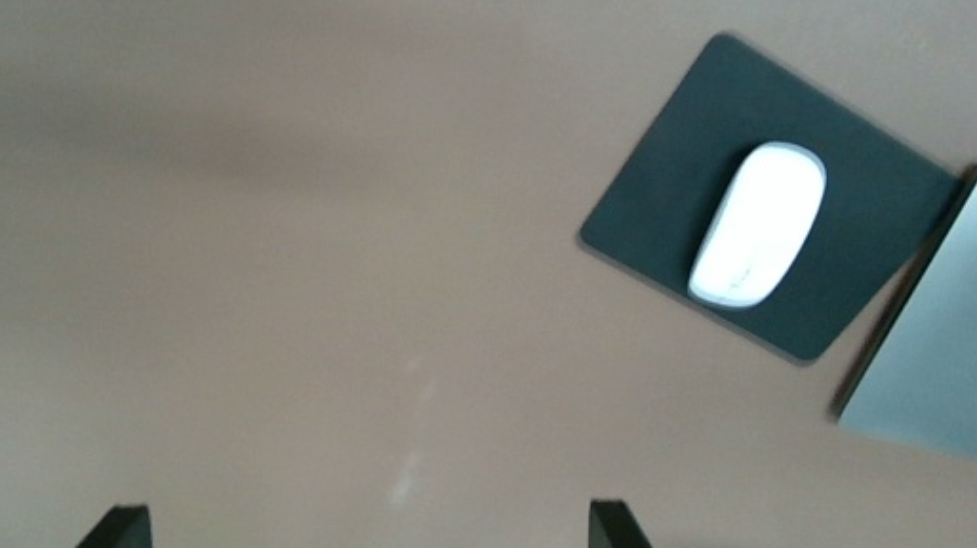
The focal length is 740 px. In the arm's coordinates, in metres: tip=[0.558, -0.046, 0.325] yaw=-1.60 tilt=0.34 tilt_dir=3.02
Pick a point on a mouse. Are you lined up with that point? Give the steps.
Mouse: at (757, 223)
Where the gripper would land: (419, 119)
Offset right in the image ≈ 0.212 m
Offset up in the image ≈ -0.062 m
Image right, in the arm's axes = (cos(yaw), sin(yaw)) = (cos(-1.60), sin(-1.60)) = (-0.029, -1.000)
Image up, in the arm's axes = (-sin(yaw), cos(yaw)) = (1.000, -0.029)
Move = offset right × image right + offset up × image up = 0.212 × (-0.029, -1.000) + (-0.062) × (1.000, -0.029) = (-0.068, -0.210) m
Target = tip + move = (0.558, -0.046) + (-0.068, -0.210) = (0.490, -0.256) m
Distance to move = √((-0.068)² + (-0.210)²) = 0.221 m
Lined up (within 0.02 m)? 0.221 ≥ 0.02, so no
